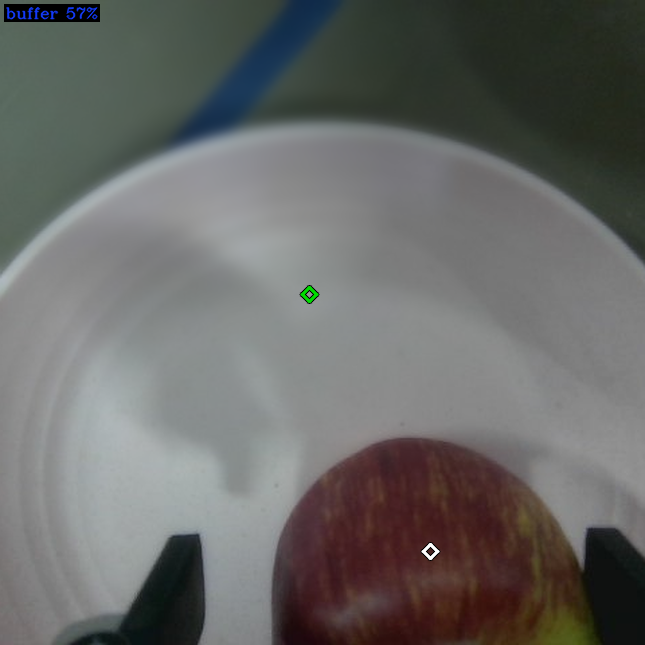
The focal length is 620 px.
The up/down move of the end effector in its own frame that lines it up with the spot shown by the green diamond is 6.5cm up.
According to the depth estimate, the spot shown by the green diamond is 16.7cm from the camera.
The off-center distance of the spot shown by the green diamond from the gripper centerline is 2.0cm to the left.
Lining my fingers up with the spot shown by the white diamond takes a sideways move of 0.6cm to the right.
